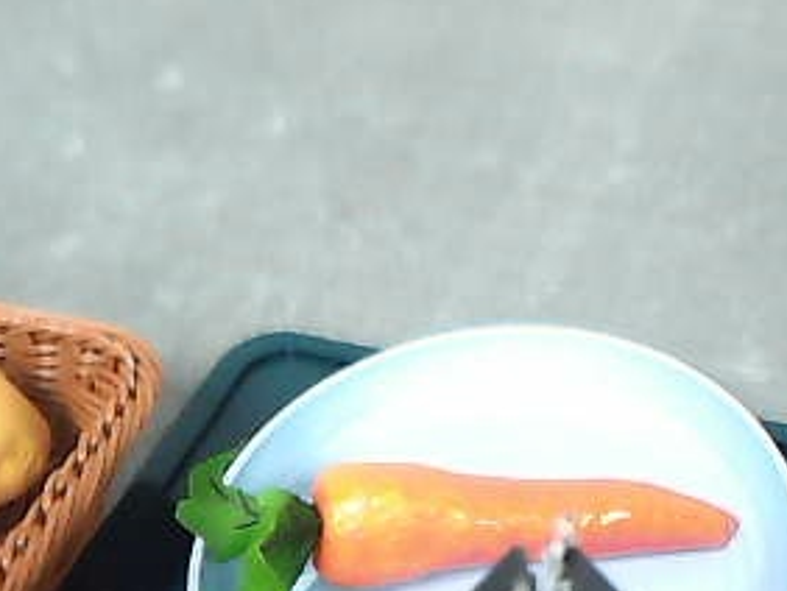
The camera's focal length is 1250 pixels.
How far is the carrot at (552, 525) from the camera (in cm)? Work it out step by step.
Real size ≈ 13.7 cm
Edges: (319, 525), (738, 525)
Size in the image = 738 - 319 = 419 px
Distance from the camera = focal length · real size / size in the image = 1250 · 13.7 / 419 = 40.9 cm
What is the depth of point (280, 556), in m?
0.39
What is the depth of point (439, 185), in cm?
59.4
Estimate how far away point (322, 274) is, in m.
0.55
